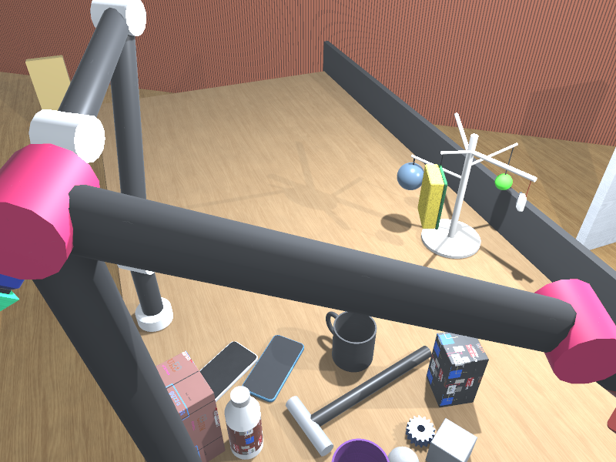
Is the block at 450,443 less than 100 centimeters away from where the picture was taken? yes
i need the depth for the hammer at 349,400 about 90.5 centimeters
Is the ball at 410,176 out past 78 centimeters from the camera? yes
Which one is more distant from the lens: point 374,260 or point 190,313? point 190,313
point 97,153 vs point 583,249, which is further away point 583,249
